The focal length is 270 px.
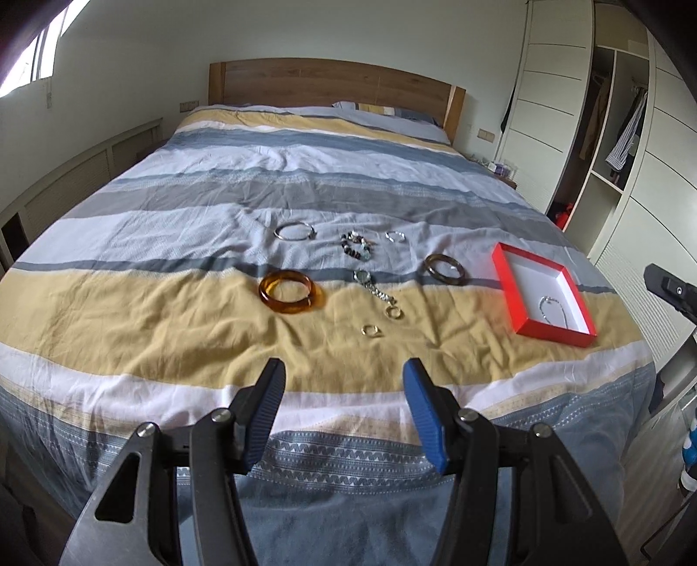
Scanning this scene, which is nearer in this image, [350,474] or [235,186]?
[350,474]

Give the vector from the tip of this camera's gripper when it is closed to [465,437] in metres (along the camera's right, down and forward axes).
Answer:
(0.037, 0.009, -0.063)

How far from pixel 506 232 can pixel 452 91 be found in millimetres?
1648

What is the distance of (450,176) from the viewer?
2.892ft

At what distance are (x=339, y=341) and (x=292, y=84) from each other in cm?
187.4

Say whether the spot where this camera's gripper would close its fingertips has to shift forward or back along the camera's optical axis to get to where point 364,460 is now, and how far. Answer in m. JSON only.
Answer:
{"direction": "forward", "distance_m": 0.057}

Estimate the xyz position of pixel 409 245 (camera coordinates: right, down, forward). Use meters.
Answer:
(0.119, -0.088, 0.481)

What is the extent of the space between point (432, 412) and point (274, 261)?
34.4 cm

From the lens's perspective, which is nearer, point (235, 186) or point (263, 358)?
point (263, 358)

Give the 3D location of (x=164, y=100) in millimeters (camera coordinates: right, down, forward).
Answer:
(-1383, -1474, 1275)

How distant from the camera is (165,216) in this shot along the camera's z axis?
437 millimetres

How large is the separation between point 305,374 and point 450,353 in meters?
0.17

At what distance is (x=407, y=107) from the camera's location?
1.55 meters

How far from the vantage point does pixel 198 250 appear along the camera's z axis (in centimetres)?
36.9

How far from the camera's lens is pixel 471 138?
1.76 meters

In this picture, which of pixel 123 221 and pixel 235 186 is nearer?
pixel 123 221

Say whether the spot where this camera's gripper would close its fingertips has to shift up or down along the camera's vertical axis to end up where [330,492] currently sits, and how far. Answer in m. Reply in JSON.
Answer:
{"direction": "down", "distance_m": 0.122}

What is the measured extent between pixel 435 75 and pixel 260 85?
125.6cm

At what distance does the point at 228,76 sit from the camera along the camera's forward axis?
4.180 ft

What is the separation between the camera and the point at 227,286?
32.5 centimetres

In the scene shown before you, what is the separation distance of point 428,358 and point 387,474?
13.6 cm

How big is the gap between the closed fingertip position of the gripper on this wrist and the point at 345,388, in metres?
0.13

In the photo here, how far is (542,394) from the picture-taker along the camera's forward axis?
0.26m

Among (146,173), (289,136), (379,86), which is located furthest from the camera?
(379,86)

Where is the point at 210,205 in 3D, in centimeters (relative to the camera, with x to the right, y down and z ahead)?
(-27.8, -18.1, 47.9)

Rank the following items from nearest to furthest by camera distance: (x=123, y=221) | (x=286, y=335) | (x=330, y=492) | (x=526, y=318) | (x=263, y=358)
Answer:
(x=330, y=492), (x=263, y=358), (x=286, y=335), (x=526, y=318), (x=123, y=221)

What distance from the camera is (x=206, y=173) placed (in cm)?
62.6
